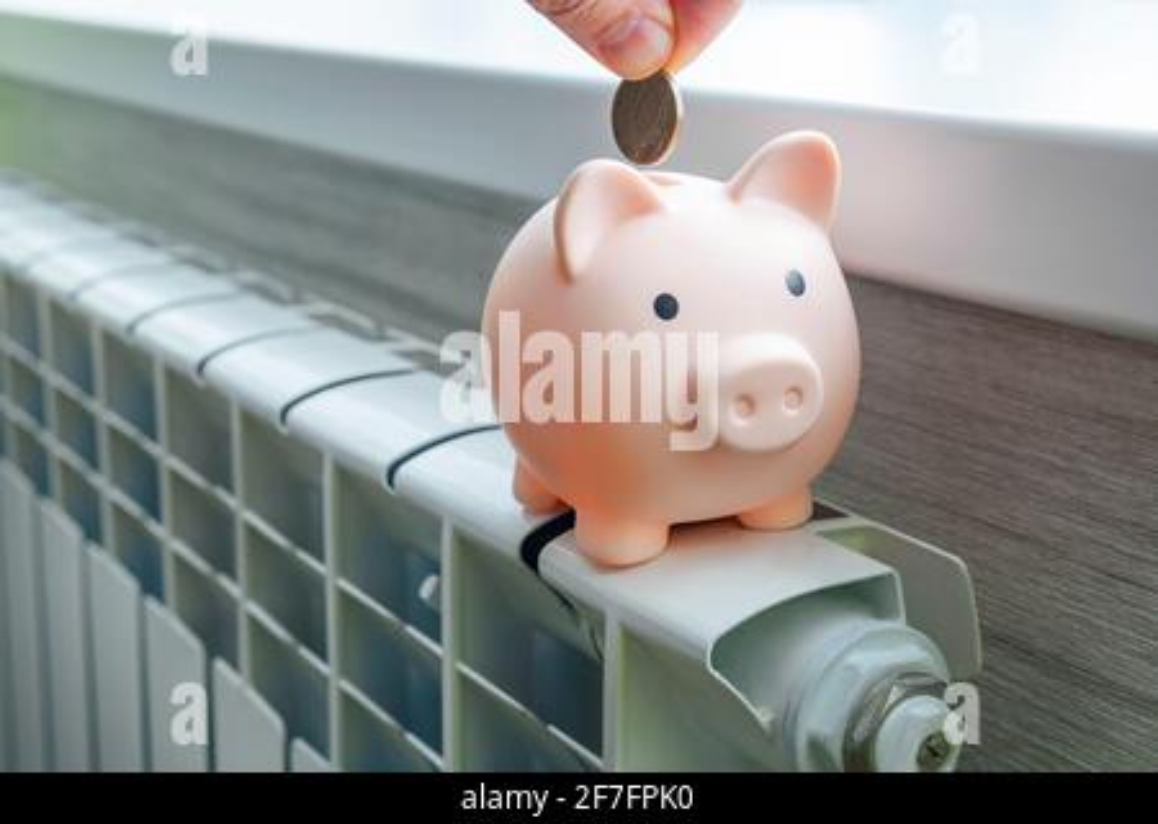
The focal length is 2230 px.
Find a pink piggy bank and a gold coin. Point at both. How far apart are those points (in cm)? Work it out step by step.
Pink piggy bank: at (706, 338), depth ≈ 49.8 cm
Gold coin: at (647, 117), depth ≈ 53.9 cm
Gap in the image plane ≈ 5.6 cm
Depth gap = 53.9 − 49.8 = 4.1 cm
Distance = √(gap in the image plane² + depth gap²) = √(5.6² + 4.1²) = 6.9 cm
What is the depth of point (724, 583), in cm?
52.0
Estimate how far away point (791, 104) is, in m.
0.579
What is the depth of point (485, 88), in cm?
70.1
